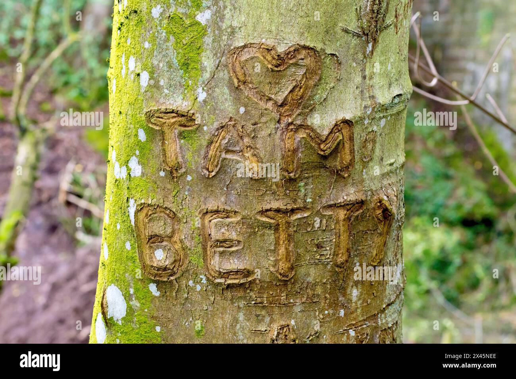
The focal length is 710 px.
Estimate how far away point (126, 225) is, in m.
0.76
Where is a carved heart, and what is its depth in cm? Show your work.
Pixel: (278, 64)
Edges: (229, 61), (312, 87)
Span in the image = sqrt((312 - 229)^2 + (87 - 61)^2) = 87 px
Actual span ≈ 8.8 cm
Distance = focal length * actual span / span in the image = 710 * 8.8 / 87 = 71.8 cm
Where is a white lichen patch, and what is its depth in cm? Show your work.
Pixel: (115, 303)
Edges: (112, 284), (119, 323)
Span in the image = sqrt((119 - 112)^2 + (323 - 284)^2) = 40 px
Actual span ≈ 4.3 cm
Distance = focal length * actual span / span in the image = 710 * 4.3 / 40 = 76.3 cm
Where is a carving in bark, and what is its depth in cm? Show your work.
Pixel: (159, 242)
Edges: (150, 205), (168, 280)
Span in the image = sqrt((168 - 150)^2 + (280 - 205)^2) = 77 px
Actual span ≈ 8.0 cm
Distance = focal length * actual span / span in the image = 710 * 8.0 / 77 = 73.8 cm
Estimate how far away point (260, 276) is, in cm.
72.3
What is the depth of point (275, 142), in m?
0.71
